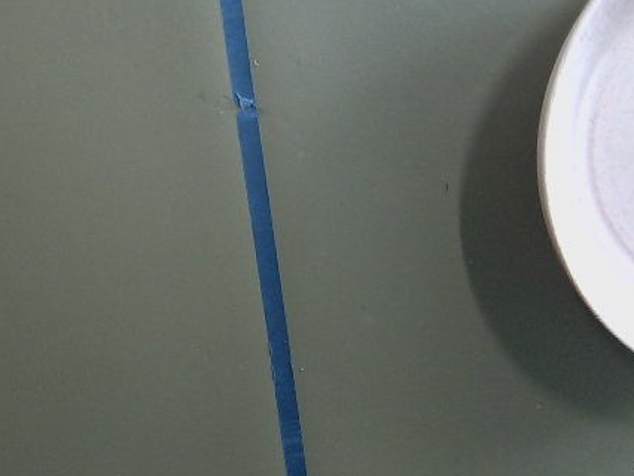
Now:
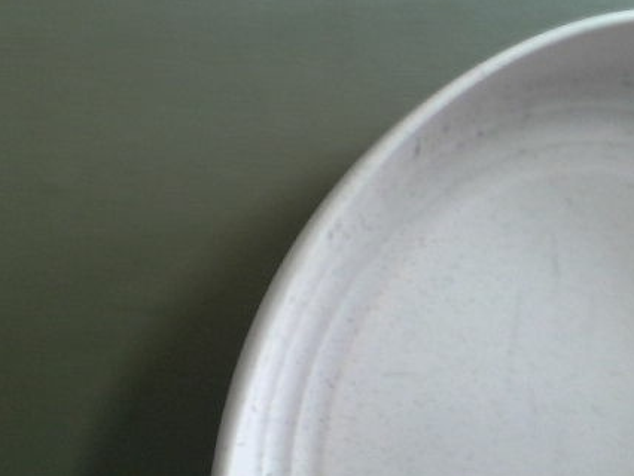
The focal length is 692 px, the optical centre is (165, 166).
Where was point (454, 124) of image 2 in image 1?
out of view
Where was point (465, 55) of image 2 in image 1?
out of view
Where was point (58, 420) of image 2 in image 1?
[472, 149]
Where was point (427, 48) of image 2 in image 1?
out of view
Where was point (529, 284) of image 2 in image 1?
out of view
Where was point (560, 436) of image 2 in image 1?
out of view
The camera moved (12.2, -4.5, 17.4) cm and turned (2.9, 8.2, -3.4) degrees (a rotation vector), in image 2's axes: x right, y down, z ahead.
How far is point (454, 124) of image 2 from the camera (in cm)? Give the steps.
Same point in image 1: out of view, so can't triangulate
Depth by eye ≈ 16.9 cm
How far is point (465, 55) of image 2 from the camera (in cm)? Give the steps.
Same point in image 1: out of view, so can't triangulate
Depth by eye ≈ 17.8 cm
